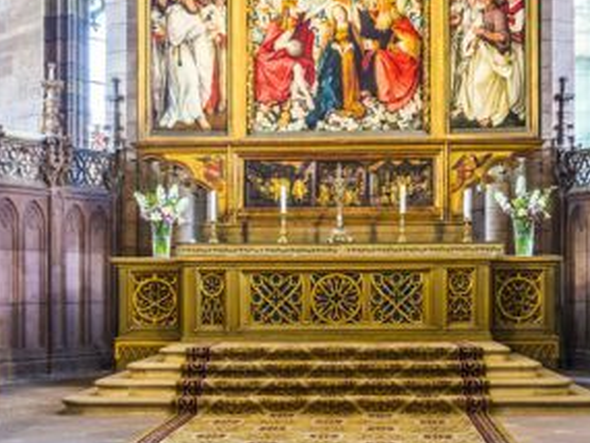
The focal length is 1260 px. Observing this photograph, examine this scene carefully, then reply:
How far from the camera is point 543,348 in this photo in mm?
12286

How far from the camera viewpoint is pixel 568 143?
16148 millimetres

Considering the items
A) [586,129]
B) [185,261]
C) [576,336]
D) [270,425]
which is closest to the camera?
[270,425]

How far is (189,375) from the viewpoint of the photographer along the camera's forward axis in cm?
1101

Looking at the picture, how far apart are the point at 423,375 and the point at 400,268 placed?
1169mm

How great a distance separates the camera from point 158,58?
12285 millimetres

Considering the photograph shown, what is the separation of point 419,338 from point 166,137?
10.2 feet

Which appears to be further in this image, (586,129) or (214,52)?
(586,129)

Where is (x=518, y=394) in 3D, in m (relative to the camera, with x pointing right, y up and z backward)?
(1.85, -1.43, -10.67)

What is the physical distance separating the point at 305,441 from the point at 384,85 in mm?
4911

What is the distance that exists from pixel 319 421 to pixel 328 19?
4533 millimetres

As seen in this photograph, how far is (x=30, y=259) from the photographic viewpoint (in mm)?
14209

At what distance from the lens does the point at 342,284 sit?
11.9 m

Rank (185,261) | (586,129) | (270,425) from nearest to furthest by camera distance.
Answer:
1. (270,425)
2. (185,261)
3. (586,129)

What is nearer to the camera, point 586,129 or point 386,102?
point 386,102

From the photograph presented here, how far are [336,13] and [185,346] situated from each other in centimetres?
371

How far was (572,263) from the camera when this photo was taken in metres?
15.3

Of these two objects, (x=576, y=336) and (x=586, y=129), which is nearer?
(x=576, y=336)

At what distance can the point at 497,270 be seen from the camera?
12.5 m

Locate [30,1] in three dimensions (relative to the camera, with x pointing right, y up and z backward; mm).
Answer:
(-5093, 4232, -23929)

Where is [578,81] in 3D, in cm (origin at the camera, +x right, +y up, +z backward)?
(522, 258, -2329)

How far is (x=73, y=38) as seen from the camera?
23755 mm

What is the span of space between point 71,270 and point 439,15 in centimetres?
541
